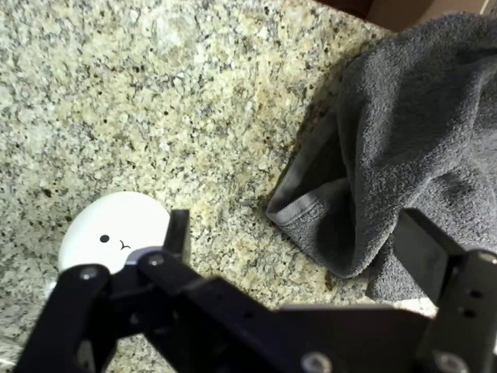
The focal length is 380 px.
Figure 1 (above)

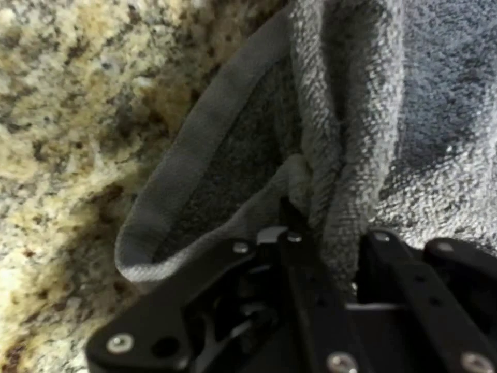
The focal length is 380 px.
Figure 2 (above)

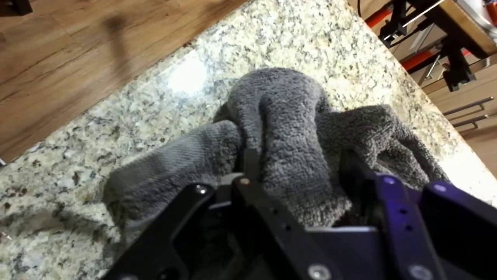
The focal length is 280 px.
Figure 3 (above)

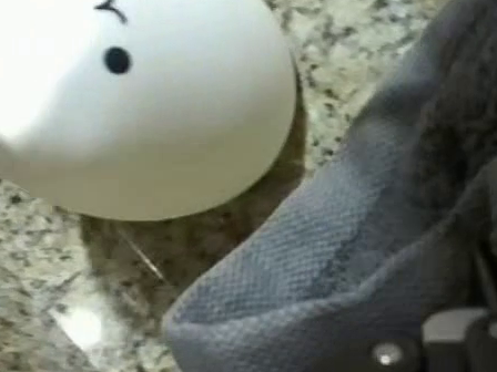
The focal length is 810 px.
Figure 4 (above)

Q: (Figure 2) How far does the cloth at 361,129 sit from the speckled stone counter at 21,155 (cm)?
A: 15.2 centimetres
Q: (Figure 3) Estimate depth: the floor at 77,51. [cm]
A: 105.4 centimetres
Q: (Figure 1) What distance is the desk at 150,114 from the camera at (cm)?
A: 45.1 centimetres
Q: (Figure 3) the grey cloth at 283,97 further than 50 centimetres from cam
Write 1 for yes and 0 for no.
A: 0
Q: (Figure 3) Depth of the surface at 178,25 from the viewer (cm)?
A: 125.7 centimetres
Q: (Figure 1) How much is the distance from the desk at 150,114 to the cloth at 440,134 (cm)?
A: 31.5 centimetres
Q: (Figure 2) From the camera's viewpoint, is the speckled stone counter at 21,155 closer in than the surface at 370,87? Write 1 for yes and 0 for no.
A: 0
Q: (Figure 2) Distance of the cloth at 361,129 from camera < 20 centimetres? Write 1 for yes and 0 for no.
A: 1
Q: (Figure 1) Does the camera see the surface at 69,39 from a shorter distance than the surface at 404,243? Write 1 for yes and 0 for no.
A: 0
